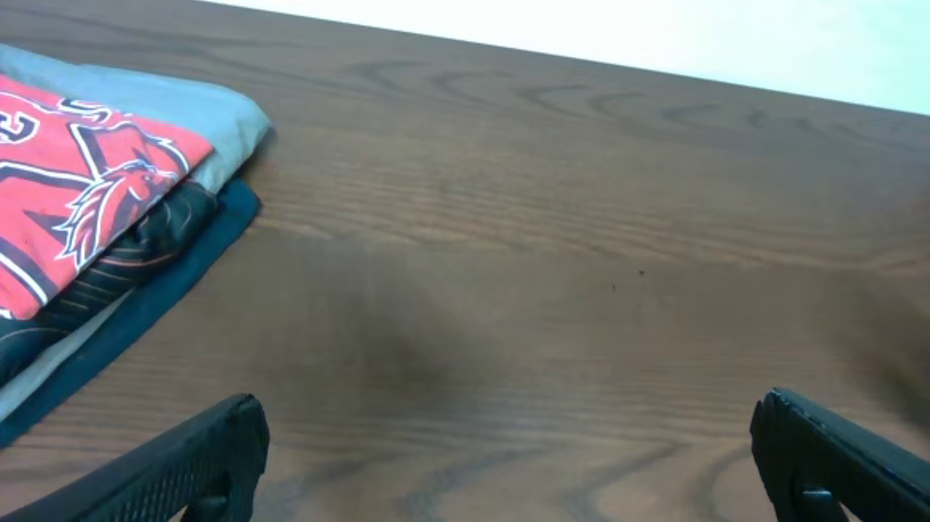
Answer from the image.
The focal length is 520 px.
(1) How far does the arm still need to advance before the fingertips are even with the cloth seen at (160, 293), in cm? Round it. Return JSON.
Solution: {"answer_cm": 24}
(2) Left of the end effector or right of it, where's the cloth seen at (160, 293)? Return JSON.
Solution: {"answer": "left"}
